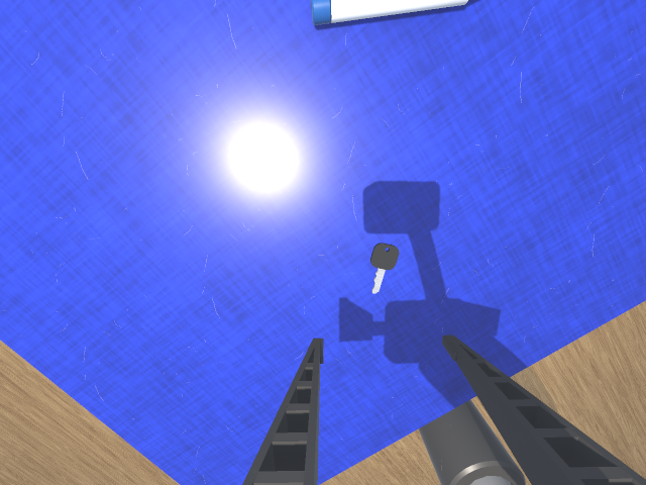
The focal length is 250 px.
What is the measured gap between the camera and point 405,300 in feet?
0.79

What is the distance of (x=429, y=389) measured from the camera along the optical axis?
10.49 inches

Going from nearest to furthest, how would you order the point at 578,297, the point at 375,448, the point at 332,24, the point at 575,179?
the point at 332,24, the point at 575,179, the point at 578,297, the point at 375,448

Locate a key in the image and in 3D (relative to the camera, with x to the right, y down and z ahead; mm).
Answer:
(383, 262), at (55, 18, 226)

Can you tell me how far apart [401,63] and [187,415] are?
0.39m

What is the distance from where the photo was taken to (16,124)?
0.637 ft

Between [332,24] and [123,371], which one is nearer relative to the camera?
[332,24]

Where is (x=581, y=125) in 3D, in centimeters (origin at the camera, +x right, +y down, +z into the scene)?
(21.4, -9.6, 20.5)

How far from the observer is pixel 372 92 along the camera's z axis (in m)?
0.20

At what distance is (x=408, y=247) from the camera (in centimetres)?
22.7

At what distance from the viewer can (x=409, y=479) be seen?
55.36 inches

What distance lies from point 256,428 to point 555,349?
32.9 cm

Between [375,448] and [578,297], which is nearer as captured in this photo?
[578,297]

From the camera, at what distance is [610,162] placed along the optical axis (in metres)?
0.21

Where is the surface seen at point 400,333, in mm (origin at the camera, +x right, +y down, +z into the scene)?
(77, 92, 249)

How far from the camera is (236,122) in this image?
7.78 inches

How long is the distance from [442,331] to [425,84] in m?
0.22

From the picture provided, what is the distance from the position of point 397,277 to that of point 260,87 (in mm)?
197
